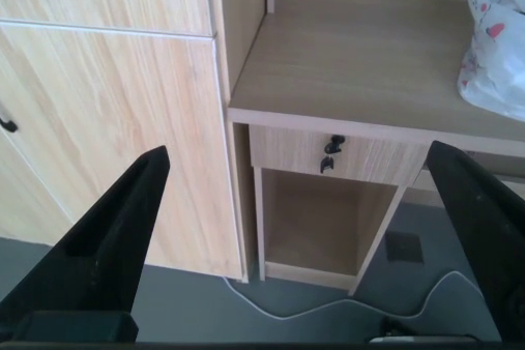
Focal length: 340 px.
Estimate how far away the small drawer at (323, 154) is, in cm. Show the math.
Real size ≈ 28.6 cm
Endpoints: (250, 146), (421, 166)
Apparent size = sqrt((421 - 250)^2 + (166 - 146)^2) = 172 px
Distance from the camera = focal length * real size / apparent size = 340 * 28.6 / 172 = 56.5 cm
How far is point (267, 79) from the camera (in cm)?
55.8
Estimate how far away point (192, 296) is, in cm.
101.1
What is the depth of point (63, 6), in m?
0.425
